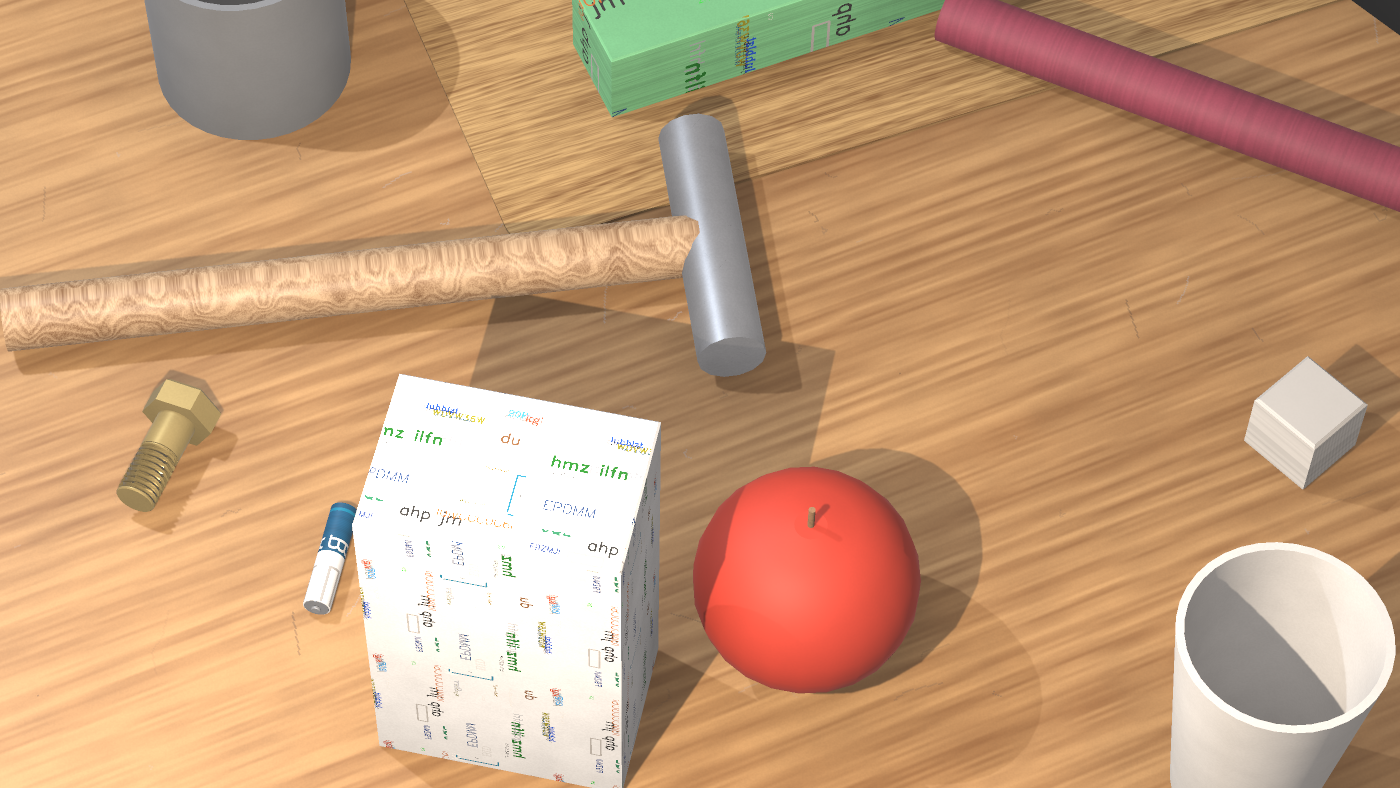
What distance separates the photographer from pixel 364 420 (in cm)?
137.6

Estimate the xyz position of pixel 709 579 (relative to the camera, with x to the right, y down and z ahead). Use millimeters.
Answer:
(3, 67, 1274)

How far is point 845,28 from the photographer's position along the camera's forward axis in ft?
4.839

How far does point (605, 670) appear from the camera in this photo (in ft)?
3.981

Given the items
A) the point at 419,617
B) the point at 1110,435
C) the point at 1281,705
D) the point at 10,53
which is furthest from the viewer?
the point at 10,53

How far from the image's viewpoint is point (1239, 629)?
4.139 ft

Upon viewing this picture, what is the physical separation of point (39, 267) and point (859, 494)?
0.359m

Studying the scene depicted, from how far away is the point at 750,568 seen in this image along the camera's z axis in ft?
4.134

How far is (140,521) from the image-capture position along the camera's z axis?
4.424 ft

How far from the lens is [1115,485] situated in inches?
53.72

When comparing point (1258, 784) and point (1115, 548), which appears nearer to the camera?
point (1258, 784)

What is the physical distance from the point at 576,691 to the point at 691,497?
14.8 cm

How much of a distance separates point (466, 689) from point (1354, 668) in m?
0.311

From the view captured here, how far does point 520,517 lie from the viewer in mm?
1170

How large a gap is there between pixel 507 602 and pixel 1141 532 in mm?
285

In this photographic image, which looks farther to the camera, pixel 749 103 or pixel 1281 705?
pixel 749 103

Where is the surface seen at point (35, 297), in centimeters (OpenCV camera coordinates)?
(-25.7, -3.7, 137.2)
